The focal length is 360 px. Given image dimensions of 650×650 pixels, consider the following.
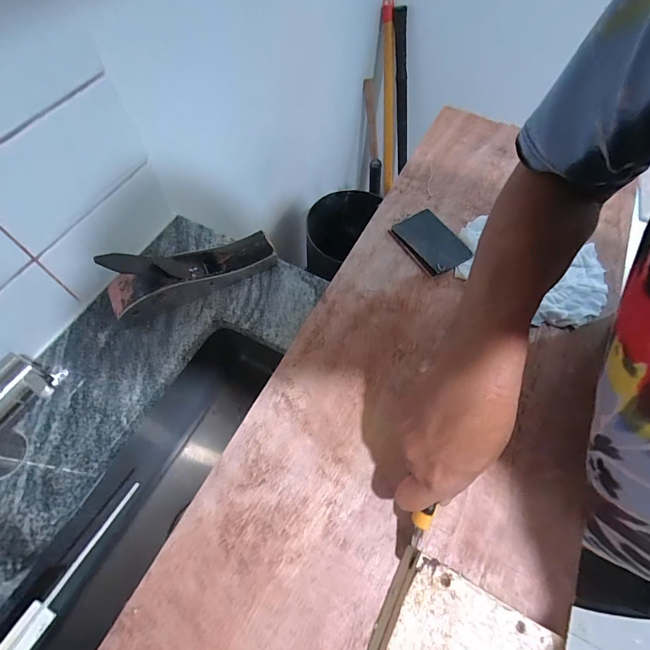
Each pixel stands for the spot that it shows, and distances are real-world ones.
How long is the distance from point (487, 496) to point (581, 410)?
0.472ft

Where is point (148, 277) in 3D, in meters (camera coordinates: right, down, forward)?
(-0.198, -0.054, 0.400)

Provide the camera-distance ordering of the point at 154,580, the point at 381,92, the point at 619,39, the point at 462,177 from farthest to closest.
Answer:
the point at 381,92 > the point at 462,177 > the point at 154,580 > the point at 619,39

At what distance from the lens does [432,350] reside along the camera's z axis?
409 mm

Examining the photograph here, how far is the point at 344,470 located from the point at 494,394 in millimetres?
166

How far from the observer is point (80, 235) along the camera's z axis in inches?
15.86

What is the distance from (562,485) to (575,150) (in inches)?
11.60

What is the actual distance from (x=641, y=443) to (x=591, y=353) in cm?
20.3

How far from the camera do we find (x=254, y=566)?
309 millimetres

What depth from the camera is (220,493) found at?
334 mm

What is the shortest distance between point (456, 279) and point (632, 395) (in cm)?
24.7

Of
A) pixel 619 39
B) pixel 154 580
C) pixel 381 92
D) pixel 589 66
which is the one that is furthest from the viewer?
pixel 381 92

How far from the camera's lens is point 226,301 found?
17.79 inches

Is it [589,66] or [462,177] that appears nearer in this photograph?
[589,66]

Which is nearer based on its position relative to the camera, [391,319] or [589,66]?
[589,66]

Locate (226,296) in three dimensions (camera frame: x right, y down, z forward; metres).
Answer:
(-0.126, -0.036, 0.455)

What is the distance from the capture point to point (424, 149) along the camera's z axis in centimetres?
56.6

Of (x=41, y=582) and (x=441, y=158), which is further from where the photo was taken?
(x=441, y=158)

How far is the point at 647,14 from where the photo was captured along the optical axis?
0.188 metres

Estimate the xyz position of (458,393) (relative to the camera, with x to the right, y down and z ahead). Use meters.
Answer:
(0.098, 0.050, 0.261)

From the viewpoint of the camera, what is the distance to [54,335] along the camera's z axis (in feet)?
1.389

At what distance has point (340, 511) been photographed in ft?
1.085

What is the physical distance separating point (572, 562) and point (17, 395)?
1.688ft
